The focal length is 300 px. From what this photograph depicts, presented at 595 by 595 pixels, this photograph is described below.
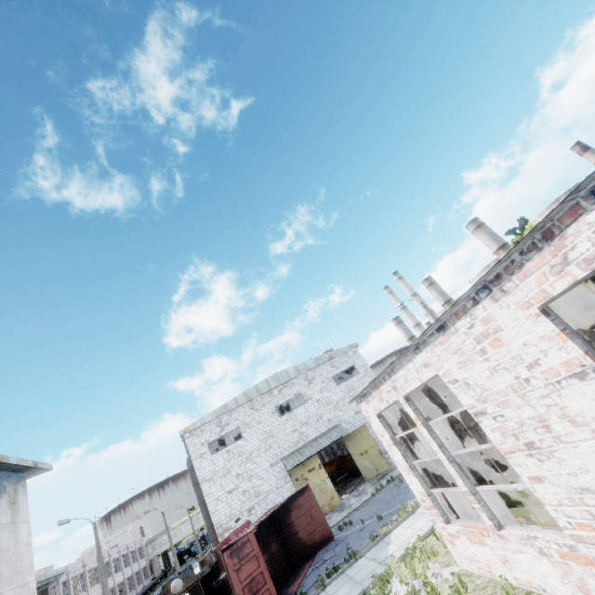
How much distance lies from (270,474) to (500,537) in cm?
2159

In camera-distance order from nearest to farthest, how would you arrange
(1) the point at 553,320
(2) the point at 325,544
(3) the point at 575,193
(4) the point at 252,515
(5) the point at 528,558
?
(3) the point at 575,193
(1) the point at 553,320
(5) the point at 528,558
(2) the point at 325,544
(4) the point at 252,515

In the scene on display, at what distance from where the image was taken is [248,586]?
11164mm

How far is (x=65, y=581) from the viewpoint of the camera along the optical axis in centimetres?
3588

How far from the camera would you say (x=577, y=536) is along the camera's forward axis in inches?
187

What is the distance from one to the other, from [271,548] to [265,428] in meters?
11.1

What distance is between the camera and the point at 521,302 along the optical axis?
4270 mm

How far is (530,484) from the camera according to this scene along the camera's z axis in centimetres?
520

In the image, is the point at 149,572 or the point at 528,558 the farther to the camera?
the point at 149,572

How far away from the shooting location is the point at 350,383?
29.9 m

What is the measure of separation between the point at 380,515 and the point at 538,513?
10.9 metres

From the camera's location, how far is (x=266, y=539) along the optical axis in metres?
15.6

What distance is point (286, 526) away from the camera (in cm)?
1725

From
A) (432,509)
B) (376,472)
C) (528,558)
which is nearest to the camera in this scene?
(528,558)

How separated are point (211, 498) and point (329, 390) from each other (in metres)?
13.3

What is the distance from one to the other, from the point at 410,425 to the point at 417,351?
442 cm

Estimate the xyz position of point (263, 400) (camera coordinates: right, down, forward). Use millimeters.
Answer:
(-3167, 9588, 27766)

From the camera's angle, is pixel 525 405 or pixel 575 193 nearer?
pixel 575 193

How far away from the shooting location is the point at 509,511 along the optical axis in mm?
7301

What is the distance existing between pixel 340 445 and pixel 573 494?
47.0 metres

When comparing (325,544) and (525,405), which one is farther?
(325,544)

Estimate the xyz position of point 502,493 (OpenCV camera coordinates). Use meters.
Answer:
(5.16, 4.93, 7.49)

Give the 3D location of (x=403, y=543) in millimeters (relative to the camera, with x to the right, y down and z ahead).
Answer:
(4076, 9499, 11492)
